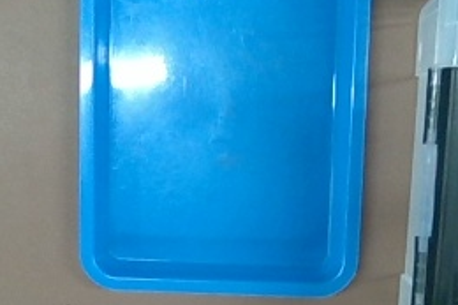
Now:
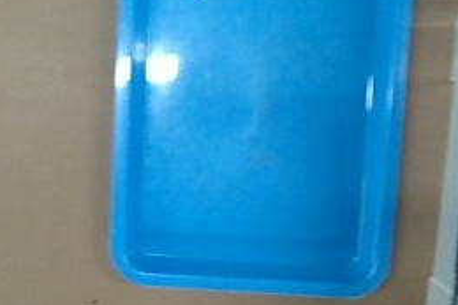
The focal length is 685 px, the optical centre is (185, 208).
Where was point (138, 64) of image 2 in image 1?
[101, 70]
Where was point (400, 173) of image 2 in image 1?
[367, 171]
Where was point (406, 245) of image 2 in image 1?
[375, 243]
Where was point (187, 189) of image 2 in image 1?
[155, 192]
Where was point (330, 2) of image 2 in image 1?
[291, 2]
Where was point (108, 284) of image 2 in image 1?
[80, 289]
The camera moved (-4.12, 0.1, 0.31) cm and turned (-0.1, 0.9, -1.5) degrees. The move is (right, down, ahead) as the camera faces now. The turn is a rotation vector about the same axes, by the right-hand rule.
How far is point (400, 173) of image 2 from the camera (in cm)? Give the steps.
Match in image 1: (367, 171)
Lens distortion: small
Corrected for the turn = (367, 171) rotated by (0.1, -0.9, 1.5) degrees = (356, 175)
Parallax in x = 356 − 400 = -44 px
Pixels from centre = 356 − 185 = 171 px
Depth = (focal length × move right − pixels from centre × move ahead) / parallax = (685 × (-4.12) − 171 × 0.31) / (-44) = (-2822.2 − 53.01) / (-44) = -2875.21 / (-44) = 65.3 cm
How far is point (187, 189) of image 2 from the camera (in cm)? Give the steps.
Match in image 1: (155, 192)
Lens distortion: small
Corrected for the turn = (155, 192) rotated by (0.1, -0.9, 1.5) degrees = (145, 190)
Parallax in x = 145 − 187 = -42 px
Pixels from centre = 145 − 185 = -40 px
Depth = (focal length × move right − pixels from centre × move ahead) / parallax = (685 × (-4.12) − (-40) × 0.31) / (-42) = (-2822.2 − (-12.4)) / (-42) = -2809.8 / (-42) = 66.9 cm
